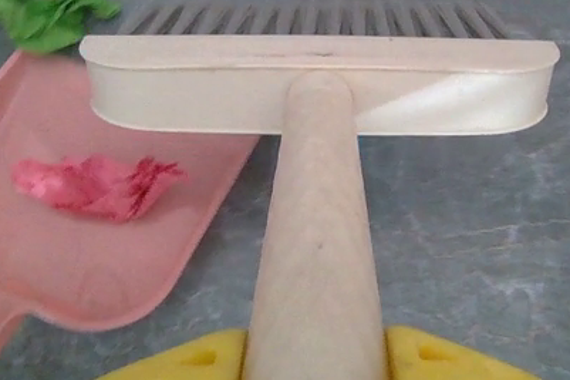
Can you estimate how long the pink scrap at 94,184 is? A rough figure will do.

77 millimetres.

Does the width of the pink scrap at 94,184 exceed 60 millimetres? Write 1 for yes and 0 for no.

0

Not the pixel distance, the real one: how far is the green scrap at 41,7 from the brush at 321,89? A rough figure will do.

219 millimetres.

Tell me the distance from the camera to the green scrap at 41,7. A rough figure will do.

302 millimetres.

